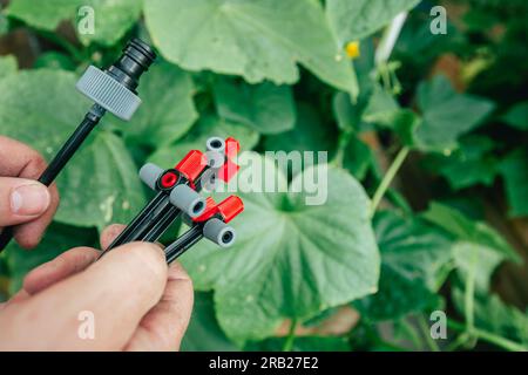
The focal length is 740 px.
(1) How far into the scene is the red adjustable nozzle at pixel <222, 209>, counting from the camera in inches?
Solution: 13.9 inches
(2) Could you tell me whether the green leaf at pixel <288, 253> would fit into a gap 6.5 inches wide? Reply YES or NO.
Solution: YES
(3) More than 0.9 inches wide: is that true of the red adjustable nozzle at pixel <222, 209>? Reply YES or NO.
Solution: NO
